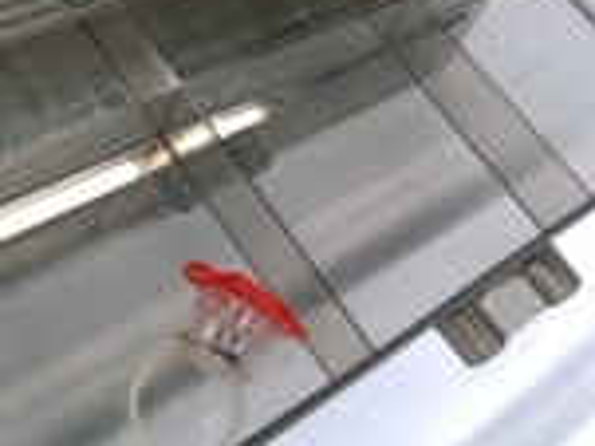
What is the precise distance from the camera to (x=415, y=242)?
283 millimetres

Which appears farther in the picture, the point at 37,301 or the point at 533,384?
the point at 533,384

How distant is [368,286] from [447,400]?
39mm

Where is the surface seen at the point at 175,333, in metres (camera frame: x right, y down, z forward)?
(-0.034, 0.030, 0.238)

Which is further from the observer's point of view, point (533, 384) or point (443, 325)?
point (533, 384)

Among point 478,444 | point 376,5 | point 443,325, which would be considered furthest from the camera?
point 478,444

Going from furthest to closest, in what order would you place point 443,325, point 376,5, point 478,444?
point 478,444, point 376,5, point 443,325

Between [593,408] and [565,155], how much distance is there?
0.08 metres

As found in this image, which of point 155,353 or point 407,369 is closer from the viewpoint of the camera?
point 155,353

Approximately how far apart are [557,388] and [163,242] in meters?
0.13

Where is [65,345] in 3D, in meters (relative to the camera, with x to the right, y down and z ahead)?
(-0.062, 0.032, 0.225)

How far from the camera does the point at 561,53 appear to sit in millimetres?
261

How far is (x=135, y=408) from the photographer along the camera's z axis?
0.22 m

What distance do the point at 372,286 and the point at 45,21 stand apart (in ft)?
0.49

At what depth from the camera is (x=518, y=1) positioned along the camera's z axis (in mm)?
264

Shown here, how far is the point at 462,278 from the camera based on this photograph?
282 mm

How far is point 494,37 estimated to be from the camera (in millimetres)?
267

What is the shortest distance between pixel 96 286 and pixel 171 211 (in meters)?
0.03

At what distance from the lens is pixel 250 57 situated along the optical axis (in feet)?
0.63

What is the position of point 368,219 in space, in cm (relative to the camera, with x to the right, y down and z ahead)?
(2.2, -0.2, 28.1)

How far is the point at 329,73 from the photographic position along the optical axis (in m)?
0.22

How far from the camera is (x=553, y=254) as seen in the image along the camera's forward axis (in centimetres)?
18.3

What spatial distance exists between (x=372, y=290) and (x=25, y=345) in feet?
0.34
